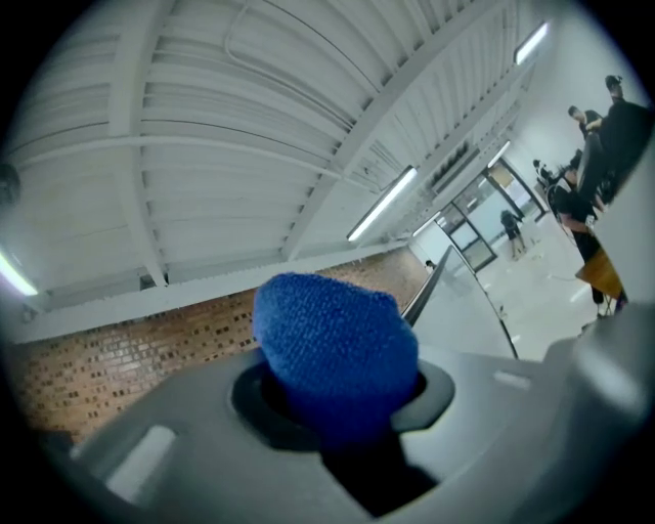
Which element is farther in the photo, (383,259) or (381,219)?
(383,259)

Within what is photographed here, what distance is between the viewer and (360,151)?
1160 millimetres

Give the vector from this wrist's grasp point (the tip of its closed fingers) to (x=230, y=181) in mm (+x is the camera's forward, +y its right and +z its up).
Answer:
(830, -757, 644)

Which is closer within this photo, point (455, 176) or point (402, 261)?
point (455, 176)

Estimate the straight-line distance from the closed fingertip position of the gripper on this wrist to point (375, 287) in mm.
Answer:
2853

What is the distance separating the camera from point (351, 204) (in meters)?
1.919

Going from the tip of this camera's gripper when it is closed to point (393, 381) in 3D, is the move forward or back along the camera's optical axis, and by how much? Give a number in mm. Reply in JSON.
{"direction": "back", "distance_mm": 50}

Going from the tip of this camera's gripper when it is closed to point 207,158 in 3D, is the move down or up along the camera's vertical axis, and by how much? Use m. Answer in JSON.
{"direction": "up", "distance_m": 0.706}

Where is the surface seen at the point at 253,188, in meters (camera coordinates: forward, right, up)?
(1.108, -0.650, 0.597)

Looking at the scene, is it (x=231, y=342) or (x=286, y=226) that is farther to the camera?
(x=286, y=226)

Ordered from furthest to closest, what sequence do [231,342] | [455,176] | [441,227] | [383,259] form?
[441,227], [383,259], [455,176], [231,342]

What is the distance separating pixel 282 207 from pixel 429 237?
4948 millimetres

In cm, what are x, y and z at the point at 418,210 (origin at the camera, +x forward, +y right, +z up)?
(332.0, 195.6, 123.7)

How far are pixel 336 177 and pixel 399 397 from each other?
150.1 centimetres

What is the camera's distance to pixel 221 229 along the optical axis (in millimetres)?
1228

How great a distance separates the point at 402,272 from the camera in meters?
3.917

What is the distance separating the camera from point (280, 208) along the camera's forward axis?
1.468 m

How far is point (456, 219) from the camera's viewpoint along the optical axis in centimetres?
424.6

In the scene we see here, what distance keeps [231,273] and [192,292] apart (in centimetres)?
44.8

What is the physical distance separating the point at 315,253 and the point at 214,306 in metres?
1.611

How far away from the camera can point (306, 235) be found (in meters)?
1.791

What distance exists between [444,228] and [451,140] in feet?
11.716

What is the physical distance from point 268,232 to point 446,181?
3.430 metres

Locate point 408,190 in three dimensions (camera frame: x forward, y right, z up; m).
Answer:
(2.354, 1.247, 1.213)

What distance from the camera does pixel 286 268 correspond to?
199.9 cm

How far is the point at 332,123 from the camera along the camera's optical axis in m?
0.958

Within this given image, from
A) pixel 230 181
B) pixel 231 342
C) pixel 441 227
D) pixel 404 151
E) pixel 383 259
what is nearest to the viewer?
pixel 230 181
